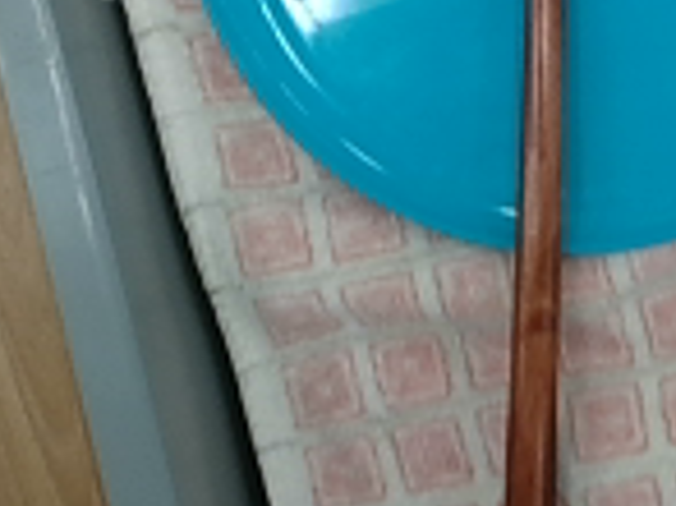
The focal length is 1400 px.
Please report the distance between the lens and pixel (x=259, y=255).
13.3 in
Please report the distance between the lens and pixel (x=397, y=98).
12.7 in
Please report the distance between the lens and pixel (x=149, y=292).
13.0 in
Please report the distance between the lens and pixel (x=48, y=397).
17.6 in
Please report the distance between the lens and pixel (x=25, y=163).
12.5 in
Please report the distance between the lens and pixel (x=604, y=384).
12.9 in
